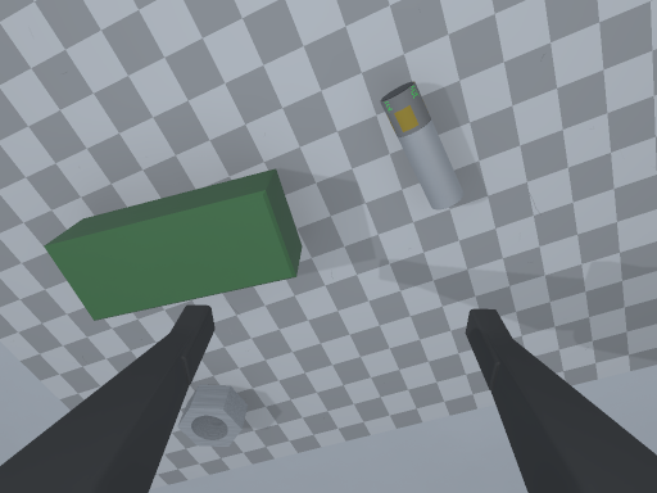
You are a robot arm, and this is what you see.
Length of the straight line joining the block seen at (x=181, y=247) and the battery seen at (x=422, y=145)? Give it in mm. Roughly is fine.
The block seen at (x=181, y=247) and the battery seen at (x=422, y=145) are 102 mm apart.
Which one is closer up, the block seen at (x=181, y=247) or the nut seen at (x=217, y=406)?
The block seen at (x=181, y=247) and the nut seen at (x=217, y=406) differ in depth, and the closer of them is the block.
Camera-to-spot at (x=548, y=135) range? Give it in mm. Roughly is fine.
Measured from the camera, the spot at (x=548, y=135) is 161 mm away.
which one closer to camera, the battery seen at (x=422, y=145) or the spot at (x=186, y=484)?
Looking at the battery seen at (x=422, y=145) and the spot at (x=186, y=484), what sits nearer the lens is the battery seen at (x=422, y=145).
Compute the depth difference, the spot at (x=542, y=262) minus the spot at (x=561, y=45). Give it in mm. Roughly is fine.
The spot at (x=542, y=262) is farther from the camera than the spot at (x=561, y=45) by 43 mm.
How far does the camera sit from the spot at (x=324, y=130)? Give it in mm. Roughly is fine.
From the viewpoint of this photo, the spot at (x=324, y=130) is 162 mm away.
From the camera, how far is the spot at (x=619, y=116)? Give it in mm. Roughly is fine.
The depth of the spot at (x=619, y=116) is 156 mm.
